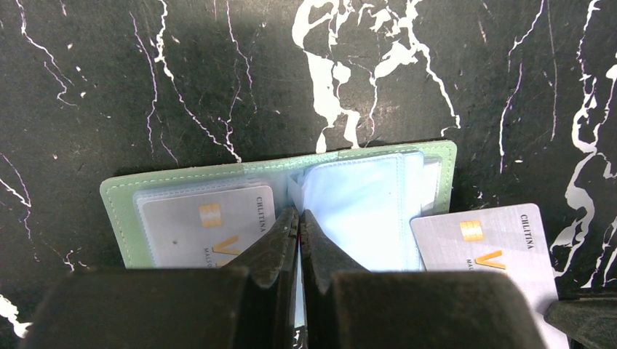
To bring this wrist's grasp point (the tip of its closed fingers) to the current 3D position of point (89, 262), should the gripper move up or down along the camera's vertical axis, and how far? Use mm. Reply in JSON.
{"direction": "down", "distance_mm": 23}

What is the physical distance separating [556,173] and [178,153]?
0.640 ft

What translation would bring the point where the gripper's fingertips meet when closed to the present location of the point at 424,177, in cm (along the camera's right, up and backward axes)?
(6.2, 1.8, -0.4)

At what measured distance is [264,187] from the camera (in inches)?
5.51

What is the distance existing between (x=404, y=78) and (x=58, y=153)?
0.480ft

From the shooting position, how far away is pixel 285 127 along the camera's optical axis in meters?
0.136

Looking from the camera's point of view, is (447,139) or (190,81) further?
(447,139)

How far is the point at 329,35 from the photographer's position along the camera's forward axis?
124mm

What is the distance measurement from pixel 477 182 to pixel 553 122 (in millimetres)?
46

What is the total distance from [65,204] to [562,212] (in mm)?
260

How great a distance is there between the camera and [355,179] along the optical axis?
145 millimetres

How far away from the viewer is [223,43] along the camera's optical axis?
0.119 m

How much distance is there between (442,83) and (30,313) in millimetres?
225

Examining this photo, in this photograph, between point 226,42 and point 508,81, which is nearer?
point 226,42

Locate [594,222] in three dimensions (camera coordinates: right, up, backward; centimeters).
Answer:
(17.8, -2.7, -18.9)

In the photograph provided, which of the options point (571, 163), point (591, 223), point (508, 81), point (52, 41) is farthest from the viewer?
point (591, 223)

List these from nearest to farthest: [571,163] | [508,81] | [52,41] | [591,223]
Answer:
[52,41]
[508,81]
[571,163]
[591,223]

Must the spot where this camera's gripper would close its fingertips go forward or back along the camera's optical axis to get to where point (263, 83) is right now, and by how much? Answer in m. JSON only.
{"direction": "back", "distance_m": 0.022}

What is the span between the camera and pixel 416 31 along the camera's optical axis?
0.128 m

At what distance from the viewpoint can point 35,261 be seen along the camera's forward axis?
0.143 meters

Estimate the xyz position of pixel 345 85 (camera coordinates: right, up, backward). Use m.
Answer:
(0.018, 0.039, -0.132)

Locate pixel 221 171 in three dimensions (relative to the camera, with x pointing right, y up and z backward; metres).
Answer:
(-0.035, 0.003, -0.137)

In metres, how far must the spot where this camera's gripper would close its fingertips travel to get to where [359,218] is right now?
0.030

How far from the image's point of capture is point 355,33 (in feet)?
0.409

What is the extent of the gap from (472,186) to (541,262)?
0.045m

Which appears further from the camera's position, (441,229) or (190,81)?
(441,229)

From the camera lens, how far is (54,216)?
0.444 ft
